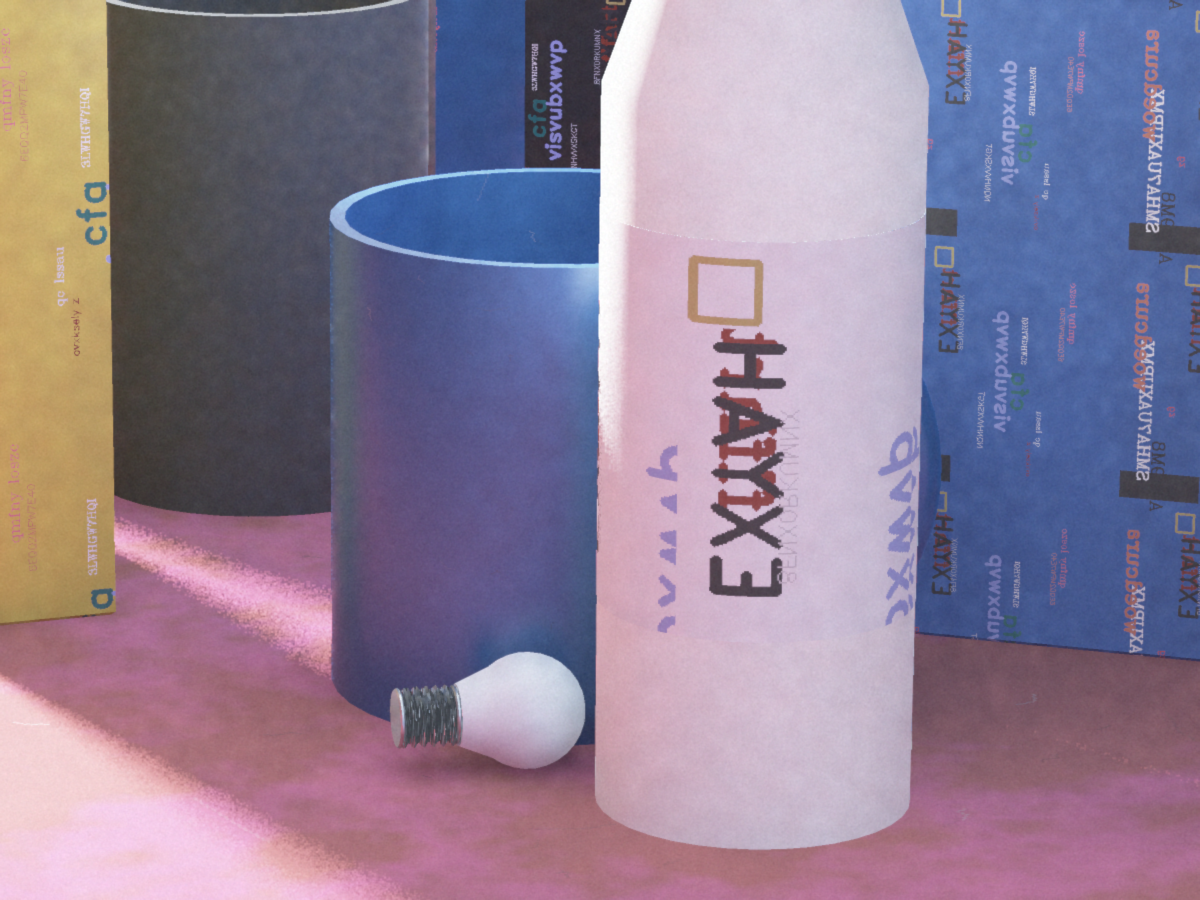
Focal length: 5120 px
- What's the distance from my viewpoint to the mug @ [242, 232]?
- The distance between the lens and the mug @ [242, 232] is 1142mm.
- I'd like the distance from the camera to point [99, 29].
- Point [99, 29] sits 1051mm from the camera.
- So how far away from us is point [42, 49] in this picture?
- From the lens, point [42, 49] is about 1048mm away.
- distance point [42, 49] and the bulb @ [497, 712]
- Taking depth into account, point [42, 49] and the bulb @ [497, 712] are 177mm apart.
